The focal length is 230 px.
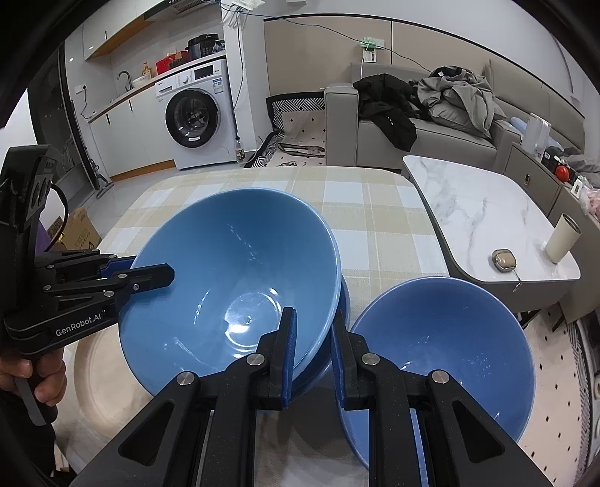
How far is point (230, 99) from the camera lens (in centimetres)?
122.1

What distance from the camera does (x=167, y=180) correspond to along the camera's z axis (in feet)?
1.697

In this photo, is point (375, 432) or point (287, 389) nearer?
point (375, 432)

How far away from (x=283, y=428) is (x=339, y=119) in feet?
4.446

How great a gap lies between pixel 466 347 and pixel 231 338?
21.6 centimetres

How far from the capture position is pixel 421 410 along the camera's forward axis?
0.060 m

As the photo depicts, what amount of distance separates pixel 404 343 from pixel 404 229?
20.8 centimetres

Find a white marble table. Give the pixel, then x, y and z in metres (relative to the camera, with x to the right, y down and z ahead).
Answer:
(480, 214), at (0.473, -0.126, 0.502)

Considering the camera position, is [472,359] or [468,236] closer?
[472,359]

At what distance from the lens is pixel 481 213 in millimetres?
504

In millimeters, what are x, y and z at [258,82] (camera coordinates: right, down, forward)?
(-389, -1333, 1319)

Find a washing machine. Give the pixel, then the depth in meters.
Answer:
(195, 116), 1.363 meters

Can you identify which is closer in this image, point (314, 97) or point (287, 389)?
point (287, 389)

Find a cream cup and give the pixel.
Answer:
(563, 244)

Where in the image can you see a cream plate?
(98, 378)

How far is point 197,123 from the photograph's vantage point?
1410 millimetres

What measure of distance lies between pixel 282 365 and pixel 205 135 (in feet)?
5.753

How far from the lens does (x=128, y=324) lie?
126 millimetres

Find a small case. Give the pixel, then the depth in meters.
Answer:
(504, 259), 0.364 meters

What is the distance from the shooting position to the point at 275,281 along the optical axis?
0.649ft

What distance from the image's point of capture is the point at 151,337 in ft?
0.455

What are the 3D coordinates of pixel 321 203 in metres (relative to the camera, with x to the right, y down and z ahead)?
(0.019, -0.097, 0.395)

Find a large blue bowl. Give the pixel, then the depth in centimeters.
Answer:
(233, 277), 20.6 centimeters
